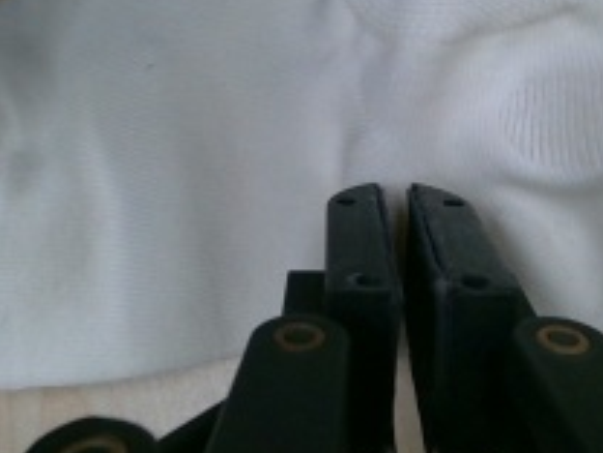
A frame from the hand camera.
Question: Do you think pixel column 343, row 216 or the sock at column 195, row 132 is closer to the camera? Answer in a sentence.
Answer: Between pixel column 343, row 216 and the sock at column 195, row 132, the one more in the foreground is pixel column 343, row 216.

Question: Which of pixel column 94, row 402 and pixel column 482, row 169 is at the greater distance from the camera? Answer in a sentence.
Answer: Given pixel column 94, row 402 and pixel column 482, row 169, the farther one from the lens is pixel column 94, row 402.

Question: Looking at this photo, what's the depth of pixel column 105, row 358? Roughly is fine. Use a full sentence.
Answer: The distance between the camera and pixel column 105, row 358 comes out to 13 cm.

Question: Tell me the distance between the camera and pixel column 479, row 216. Roughly is fine. Tell me briefly.
Answer: The depth of pixel column 479, row 216 is 9 cm.

Question: depth of pixel column 447, row 27
Roughly is fine. Answer in a sentence.
Answer: The estimated depth of pixel column 447, row 27 from the camera is 12 cm.

